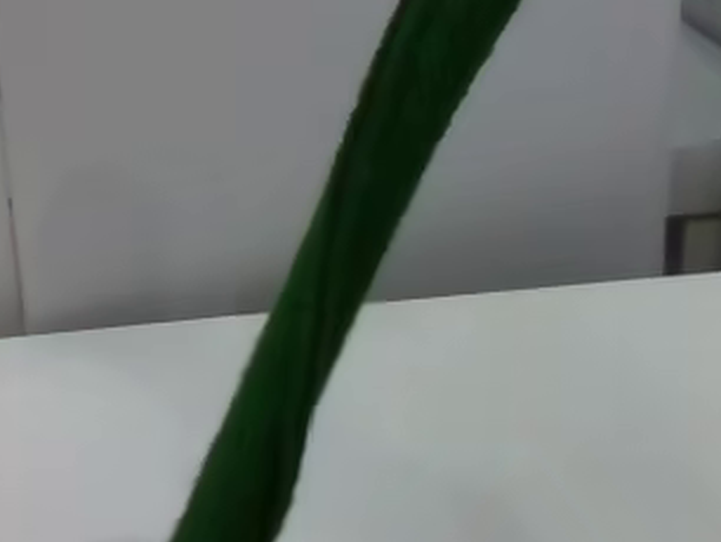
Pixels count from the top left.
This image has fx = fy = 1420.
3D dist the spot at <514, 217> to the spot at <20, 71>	31 cm
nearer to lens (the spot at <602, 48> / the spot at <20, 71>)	The spot at <20, 71>
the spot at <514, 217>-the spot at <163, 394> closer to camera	The spot at <163, 394>
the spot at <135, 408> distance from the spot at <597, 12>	36 cm
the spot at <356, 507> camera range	59 cm
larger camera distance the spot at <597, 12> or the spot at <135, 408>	The spot at <597, 12>
